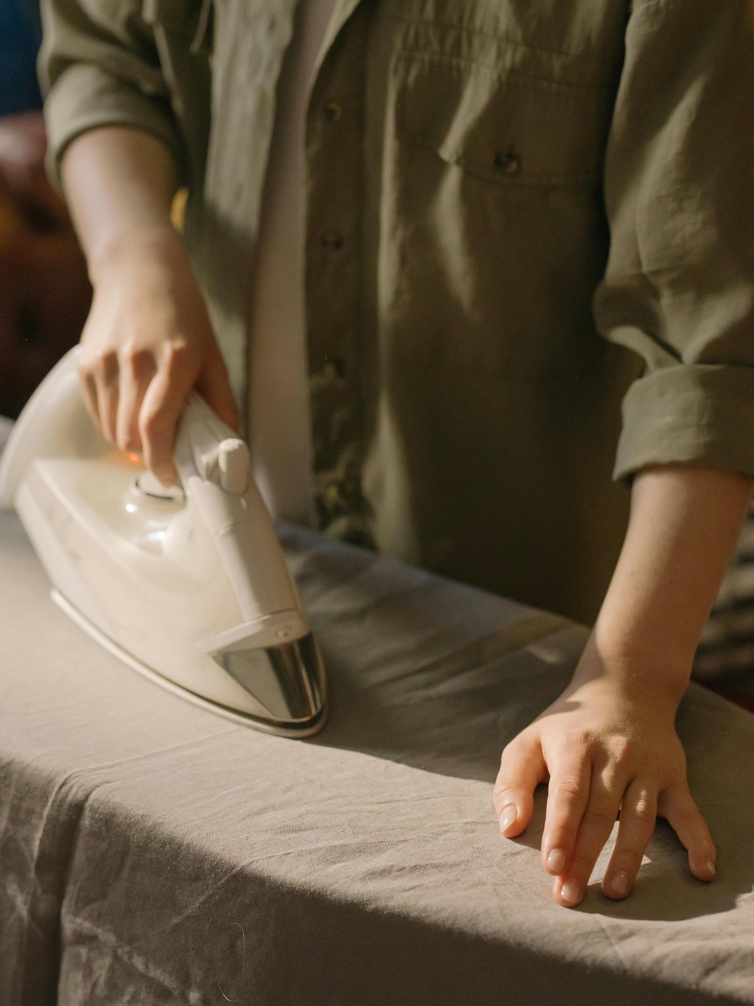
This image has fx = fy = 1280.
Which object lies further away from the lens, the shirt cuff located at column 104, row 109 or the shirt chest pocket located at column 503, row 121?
the shirt cuff
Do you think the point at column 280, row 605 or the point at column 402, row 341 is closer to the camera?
the point at column 280, row 605
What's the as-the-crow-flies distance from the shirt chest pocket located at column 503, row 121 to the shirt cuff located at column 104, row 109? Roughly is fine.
about 33 centimeters
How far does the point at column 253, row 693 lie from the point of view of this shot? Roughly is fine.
about 75 centimeters
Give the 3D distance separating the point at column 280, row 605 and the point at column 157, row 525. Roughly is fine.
about 12 centimeters
